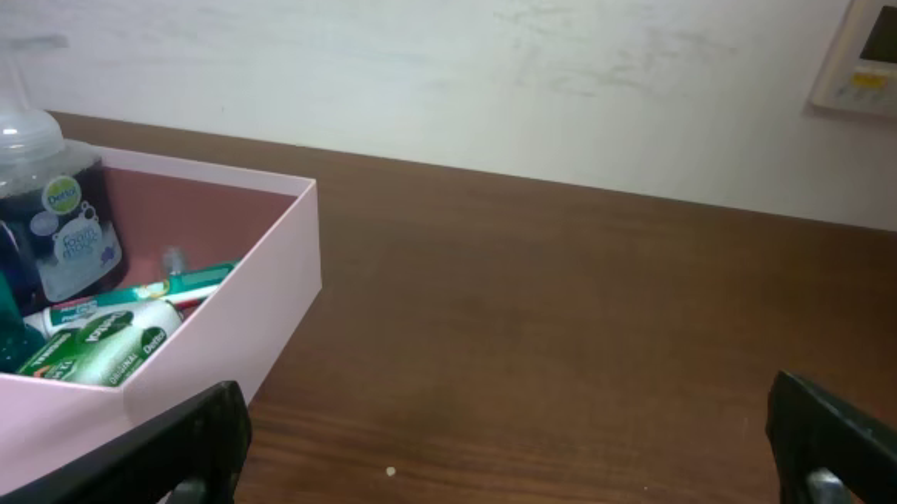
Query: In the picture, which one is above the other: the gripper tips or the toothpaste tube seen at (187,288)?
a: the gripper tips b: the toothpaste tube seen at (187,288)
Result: b
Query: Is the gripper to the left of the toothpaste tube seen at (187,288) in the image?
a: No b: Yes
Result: a
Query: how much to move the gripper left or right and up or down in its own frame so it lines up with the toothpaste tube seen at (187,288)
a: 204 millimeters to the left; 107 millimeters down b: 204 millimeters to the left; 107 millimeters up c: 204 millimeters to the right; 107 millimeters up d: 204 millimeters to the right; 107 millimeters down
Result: a
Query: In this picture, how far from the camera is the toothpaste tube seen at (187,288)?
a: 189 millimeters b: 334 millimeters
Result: b
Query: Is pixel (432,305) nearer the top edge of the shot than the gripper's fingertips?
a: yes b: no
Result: a
